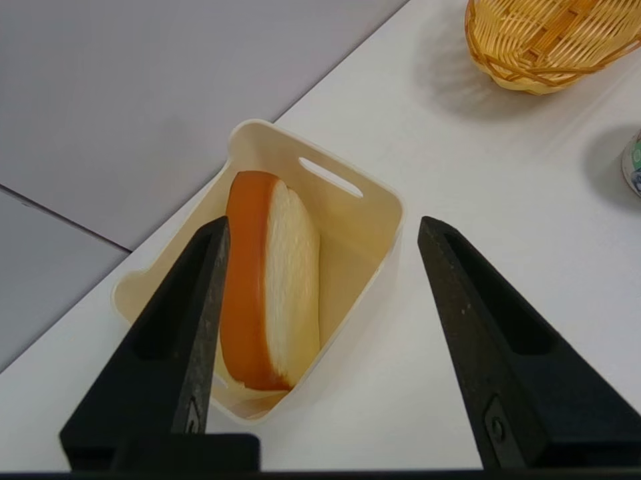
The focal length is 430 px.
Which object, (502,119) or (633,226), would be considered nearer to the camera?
(633,226)

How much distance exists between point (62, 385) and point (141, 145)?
0.20m

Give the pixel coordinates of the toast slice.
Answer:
(268, 294)

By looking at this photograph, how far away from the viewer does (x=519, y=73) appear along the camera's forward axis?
0.926 feet

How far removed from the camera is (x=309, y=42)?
333 mm

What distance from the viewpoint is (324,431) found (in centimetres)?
28.2

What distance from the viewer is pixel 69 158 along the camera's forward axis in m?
0.25

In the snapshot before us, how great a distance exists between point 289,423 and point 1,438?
233mm

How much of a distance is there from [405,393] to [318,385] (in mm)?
57

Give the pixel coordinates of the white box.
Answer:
[368, 220]

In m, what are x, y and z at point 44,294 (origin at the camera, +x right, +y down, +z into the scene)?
(-0.211, 0.042, 0.311)

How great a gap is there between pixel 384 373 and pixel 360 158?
0.17 m

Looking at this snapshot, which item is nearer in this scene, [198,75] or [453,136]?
[198,75]

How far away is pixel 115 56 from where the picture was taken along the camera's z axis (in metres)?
0.22

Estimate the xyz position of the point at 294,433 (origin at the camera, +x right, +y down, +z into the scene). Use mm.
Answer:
(-17, 129, 284)

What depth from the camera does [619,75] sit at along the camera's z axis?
330mm

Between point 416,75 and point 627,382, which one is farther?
point 416,75

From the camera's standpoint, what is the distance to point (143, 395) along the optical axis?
2.84 inches

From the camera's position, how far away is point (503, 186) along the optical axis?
1.044 feet
